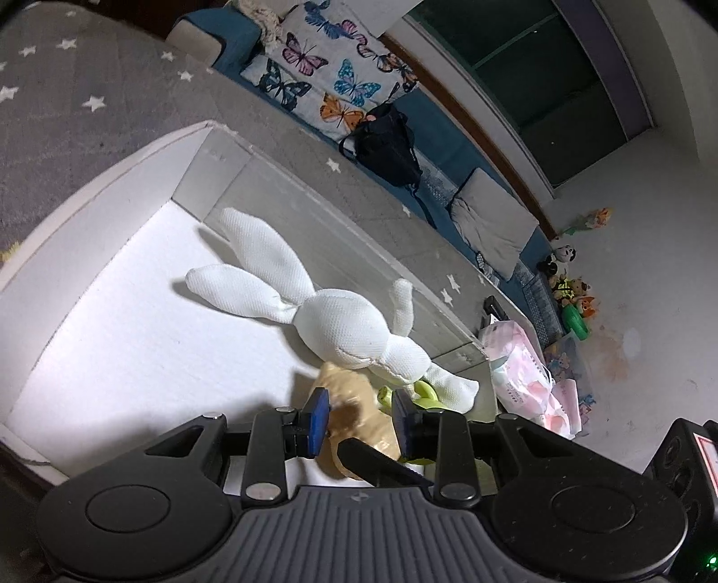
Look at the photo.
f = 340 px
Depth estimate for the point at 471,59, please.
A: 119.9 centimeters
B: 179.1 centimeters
B
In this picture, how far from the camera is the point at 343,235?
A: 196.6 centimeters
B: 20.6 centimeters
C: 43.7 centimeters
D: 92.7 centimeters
B
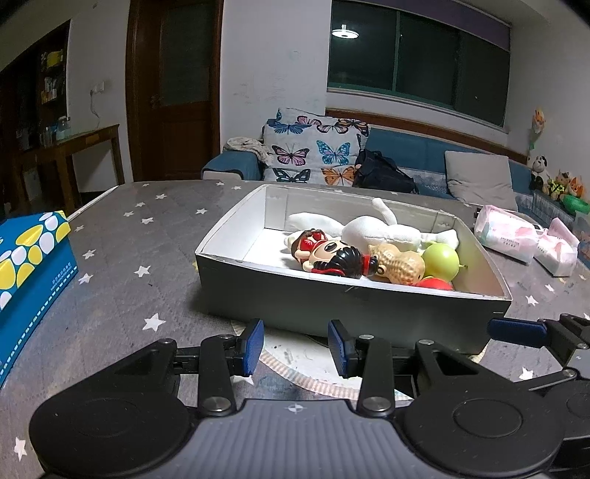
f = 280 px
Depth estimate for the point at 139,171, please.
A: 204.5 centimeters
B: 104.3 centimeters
A
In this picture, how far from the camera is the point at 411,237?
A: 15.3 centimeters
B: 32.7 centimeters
B
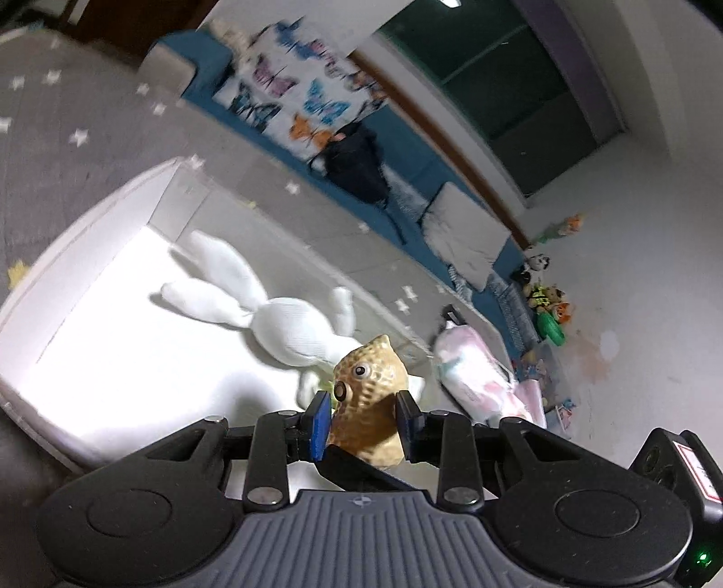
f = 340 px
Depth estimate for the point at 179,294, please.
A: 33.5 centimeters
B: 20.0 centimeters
B
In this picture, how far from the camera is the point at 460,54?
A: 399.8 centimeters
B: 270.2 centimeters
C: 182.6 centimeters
C
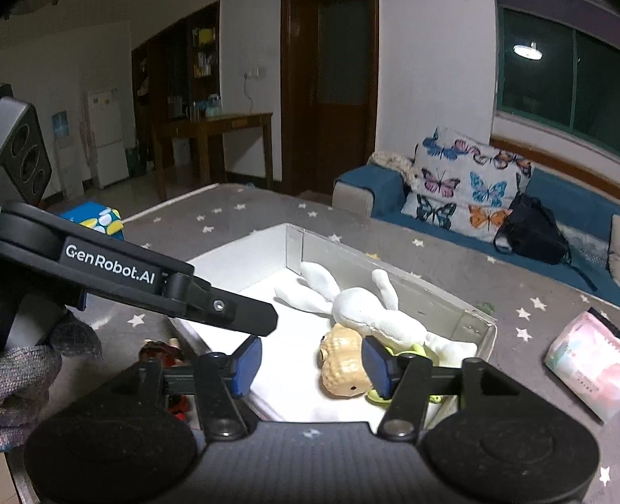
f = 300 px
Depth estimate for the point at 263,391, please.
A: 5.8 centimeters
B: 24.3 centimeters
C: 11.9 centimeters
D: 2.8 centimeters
B
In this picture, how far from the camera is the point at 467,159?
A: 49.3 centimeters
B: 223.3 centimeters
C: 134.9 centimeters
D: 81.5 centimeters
C
